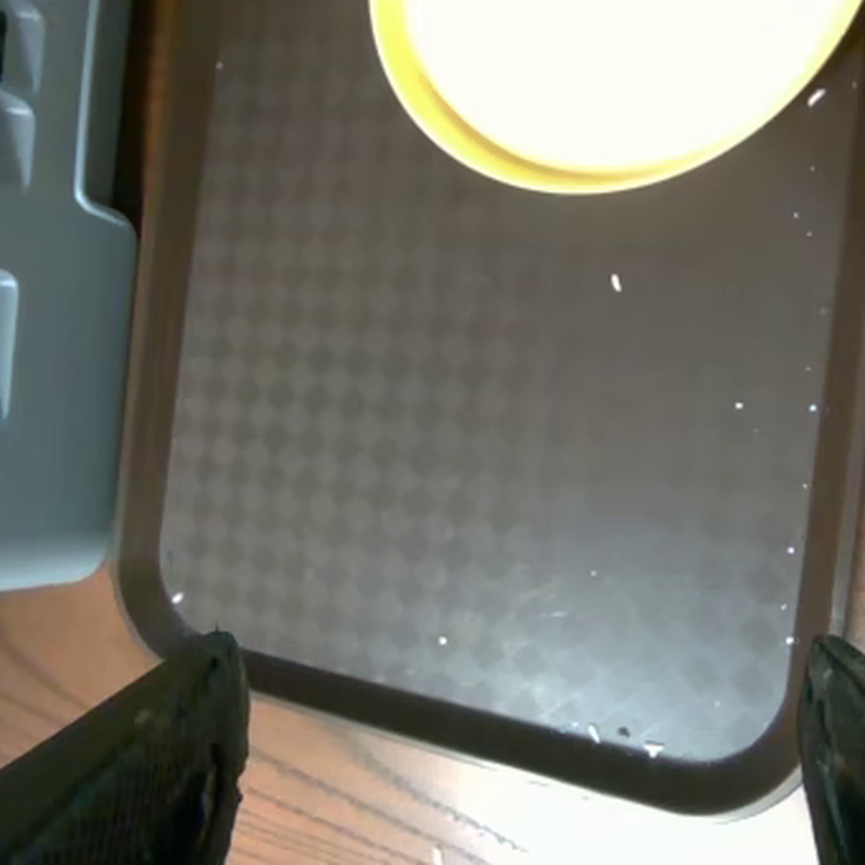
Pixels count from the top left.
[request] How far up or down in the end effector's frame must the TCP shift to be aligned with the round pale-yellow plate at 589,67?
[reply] You'd move 59 mm up.
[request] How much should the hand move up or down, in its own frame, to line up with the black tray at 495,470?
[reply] It's 83 mm down in the gripper's frame.
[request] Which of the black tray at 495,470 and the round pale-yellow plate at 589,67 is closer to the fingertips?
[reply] Should be the black tray.
